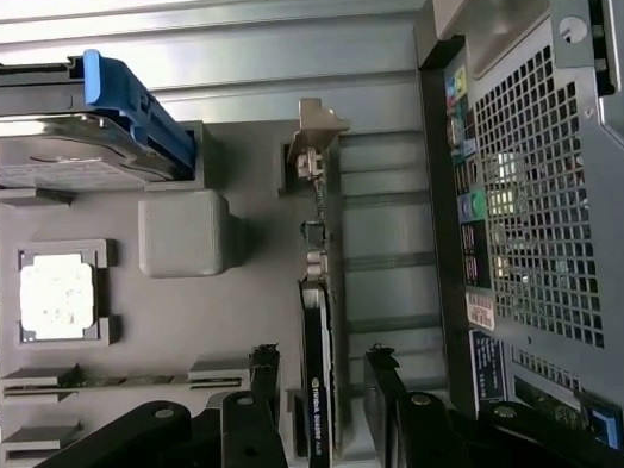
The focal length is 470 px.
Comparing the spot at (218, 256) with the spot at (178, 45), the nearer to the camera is the spot at (218, 256).
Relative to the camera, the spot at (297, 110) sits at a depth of 30 cm.
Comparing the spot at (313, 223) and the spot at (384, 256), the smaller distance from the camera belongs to the spot at (313, 223).
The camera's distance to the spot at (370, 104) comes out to 30 cm.
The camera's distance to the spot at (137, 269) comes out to 29 cm.
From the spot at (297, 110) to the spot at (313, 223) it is 10 cm.
